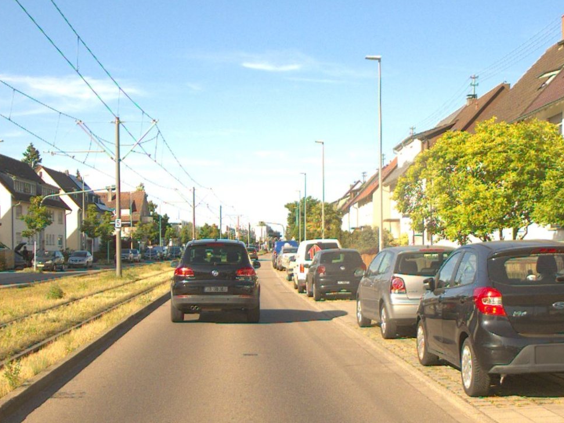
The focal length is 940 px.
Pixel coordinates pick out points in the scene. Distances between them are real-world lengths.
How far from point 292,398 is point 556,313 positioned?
273cm

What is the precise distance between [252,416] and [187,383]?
227 cm

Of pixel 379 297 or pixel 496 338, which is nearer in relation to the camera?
pixel 496 338

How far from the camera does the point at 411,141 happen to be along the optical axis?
69.7m

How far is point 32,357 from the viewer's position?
11901 millimetres

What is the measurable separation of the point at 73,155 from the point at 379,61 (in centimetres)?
1494

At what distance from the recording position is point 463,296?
931cm

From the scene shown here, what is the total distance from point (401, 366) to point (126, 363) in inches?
140

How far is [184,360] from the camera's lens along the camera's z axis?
12491 mm

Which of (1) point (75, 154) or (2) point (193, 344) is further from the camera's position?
(1) point (75, 154)

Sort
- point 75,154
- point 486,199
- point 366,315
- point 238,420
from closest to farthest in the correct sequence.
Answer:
1. point 238,420
2. point 366,315
3. point 486,199
4. point 75,154

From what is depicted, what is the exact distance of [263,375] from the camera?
11.1m

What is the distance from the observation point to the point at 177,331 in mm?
16777

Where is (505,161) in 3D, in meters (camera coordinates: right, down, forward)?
(6.54, -1.39, 27.73)

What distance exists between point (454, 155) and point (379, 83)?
31.6ft

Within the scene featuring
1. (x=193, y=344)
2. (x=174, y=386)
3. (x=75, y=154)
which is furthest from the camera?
(x=75, y=154)

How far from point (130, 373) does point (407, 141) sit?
200 feet

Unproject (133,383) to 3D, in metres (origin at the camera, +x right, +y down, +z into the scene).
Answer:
(-1.68, 1.85, 10.47)

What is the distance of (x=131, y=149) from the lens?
4343 cm

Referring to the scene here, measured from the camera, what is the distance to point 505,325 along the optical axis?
29.7ft

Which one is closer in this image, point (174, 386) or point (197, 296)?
point (174, 386)

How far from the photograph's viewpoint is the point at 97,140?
4344 cm

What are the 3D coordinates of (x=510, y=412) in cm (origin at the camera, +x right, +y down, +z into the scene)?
(206, 174, 848)
